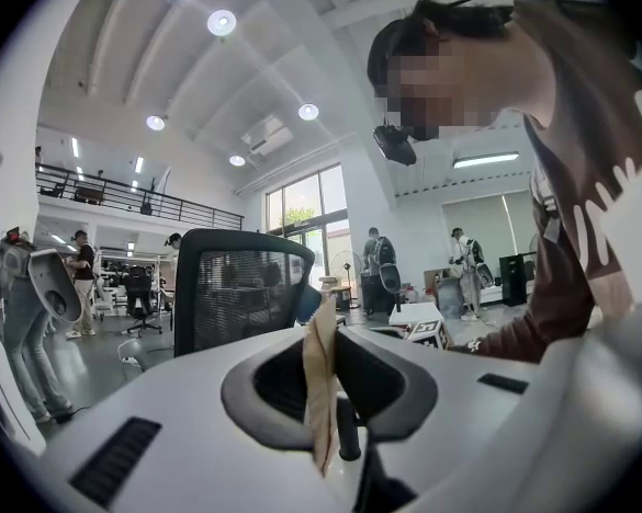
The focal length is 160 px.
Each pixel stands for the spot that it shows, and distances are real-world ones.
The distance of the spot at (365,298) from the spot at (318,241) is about 2.30 m.
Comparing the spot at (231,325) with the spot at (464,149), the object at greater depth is the spot at (464,149).
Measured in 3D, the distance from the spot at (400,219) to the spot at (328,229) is 2.06 m.
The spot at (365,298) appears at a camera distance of 3.65 m.
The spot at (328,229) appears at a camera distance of 4.94 m.
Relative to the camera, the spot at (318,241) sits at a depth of 5.09 m.
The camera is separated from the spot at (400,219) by 3.84 m.
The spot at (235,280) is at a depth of 0.35 m.
